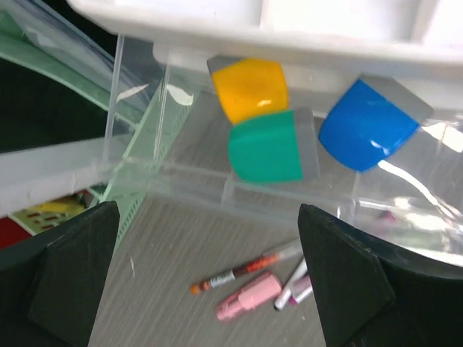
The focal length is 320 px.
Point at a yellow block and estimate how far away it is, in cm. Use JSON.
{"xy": [251, 87], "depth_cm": 19.7}
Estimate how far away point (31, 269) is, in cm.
7.9
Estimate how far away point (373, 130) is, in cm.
17.8
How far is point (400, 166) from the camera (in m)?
0.322
